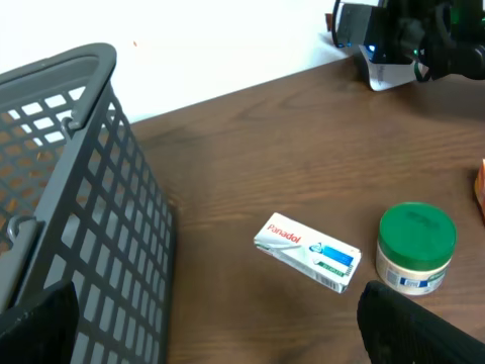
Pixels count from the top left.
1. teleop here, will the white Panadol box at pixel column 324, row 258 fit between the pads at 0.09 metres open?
Yes
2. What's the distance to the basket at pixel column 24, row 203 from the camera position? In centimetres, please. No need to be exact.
49 centimetres
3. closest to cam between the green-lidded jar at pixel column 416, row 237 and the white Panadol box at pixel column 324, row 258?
The green-lidded jar
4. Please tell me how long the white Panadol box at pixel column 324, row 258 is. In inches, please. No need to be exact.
5 inches
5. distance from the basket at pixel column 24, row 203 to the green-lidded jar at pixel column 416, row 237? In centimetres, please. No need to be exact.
51 centimetres
